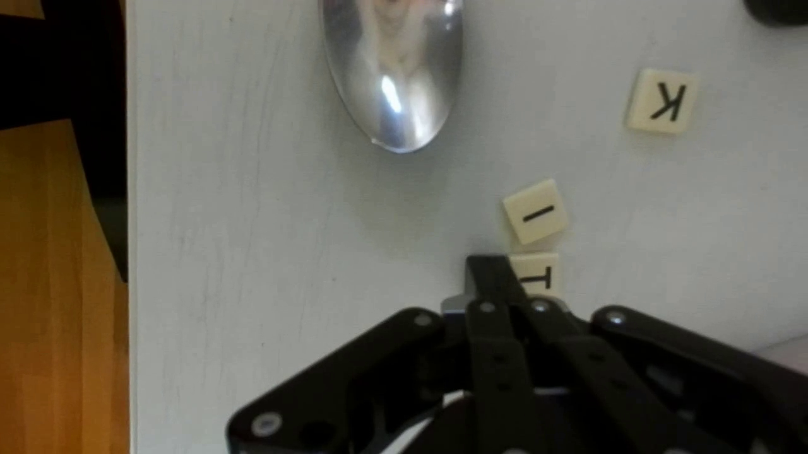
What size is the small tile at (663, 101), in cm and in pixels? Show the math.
Physical span ≈ 2.0 cm
Edges: (632, 97), (694, 105)
Span in the image = √((694 - 632)² + (105 - 97)²) = 63 px
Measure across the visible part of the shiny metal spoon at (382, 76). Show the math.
Physical span ≈ 3.5 cm
Edges: (332, 76), (458, 76)
Span in the image = 458 - 332 = 126 px
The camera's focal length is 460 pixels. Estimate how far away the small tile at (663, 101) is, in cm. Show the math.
Depth = focal length · physical span / span in the image = 460 · 2.0 / 63 = 14.6 cm
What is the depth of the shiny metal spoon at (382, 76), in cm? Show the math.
Depth = focal length · physical span / span in the image = 460 · 3.5 / 126 = 12.8 cm
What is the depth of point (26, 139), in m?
0.739
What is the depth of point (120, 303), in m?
0.844
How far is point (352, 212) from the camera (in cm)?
16.0
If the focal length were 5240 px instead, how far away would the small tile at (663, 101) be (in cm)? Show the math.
Depth = focal length · physical span / span in the image = 5240 · 2.0 / 63 = 166.3 cm
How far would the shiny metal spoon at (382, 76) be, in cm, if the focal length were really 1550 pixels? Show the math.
Depth = focal length · physical span / span in the image = 1550 · 3.5 / 126 = 43.1 cm
